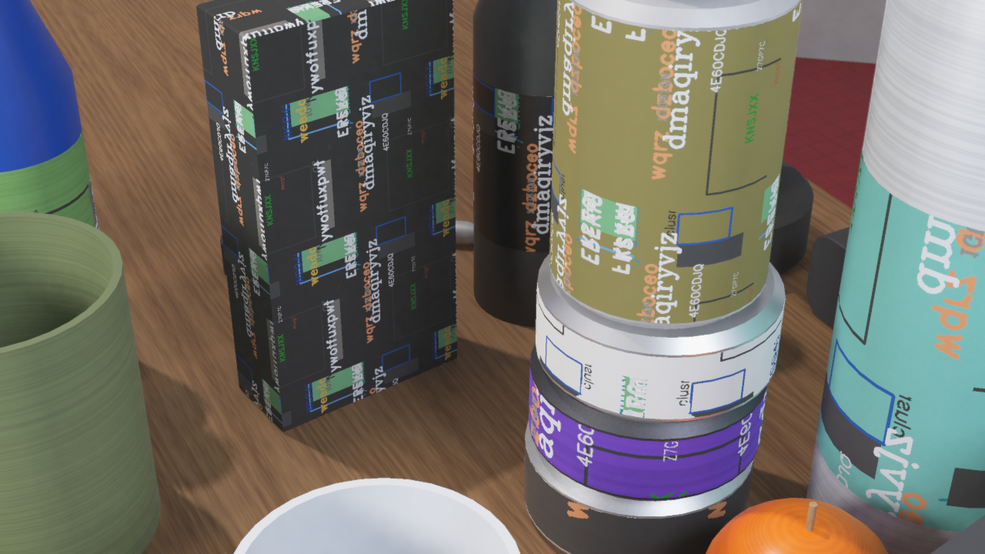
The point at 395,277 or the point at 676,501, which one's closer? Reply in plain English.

The point at 676,501 is in front.

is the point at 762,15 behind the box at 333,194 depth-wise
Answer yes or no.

no

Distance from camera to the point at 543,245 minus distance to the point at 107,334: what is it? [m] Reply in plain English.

Around 0.152 meters, I think.

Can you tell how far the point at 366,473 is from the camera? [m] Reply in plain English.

Depth: 0.565 meters.

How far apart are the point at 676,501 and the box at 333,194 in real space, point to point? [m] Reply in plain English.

approx 0.172 meters

